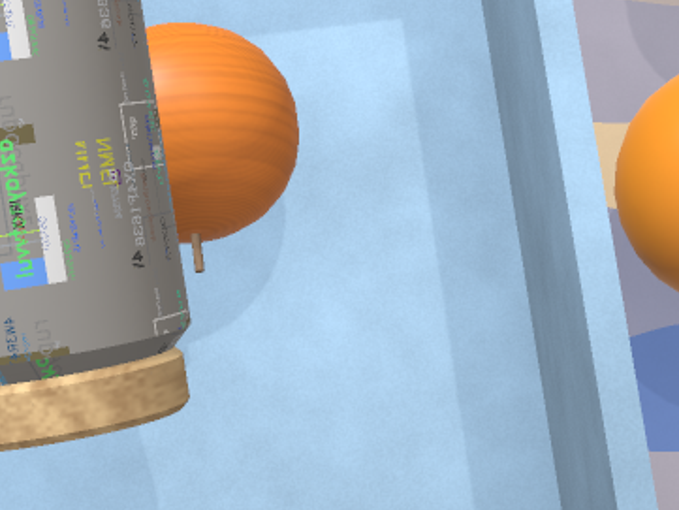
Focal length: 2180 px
- Does the spot at x=619, y=324 lie beyond 82 centimetres of the camera? True or false?
- false
- Check whether the spot at x=484, y=305 lies at a greater depth than the spot at x=166, y=224. True or false?
- true
- Is the distance from the camera to the spot at x=446, y=279 greater than the distance to the spot at x=552, y=102? True or false?
- true
- distance camera the spot at x=38, y=251
(in cm) Tell me briefly.
- Estimated at 49.5 centimetres.
- In this picture, how far from the camera is the spot at x=72, y=159, in cm? Tell me briefly.
- Around 49.9 centimetres.
- Give the 3D distance separating the spot at x=484, y=305 and the spot at x=166, y=224. (in cm) Tell me briefly.
- They're about 11.7 centimetres apart.
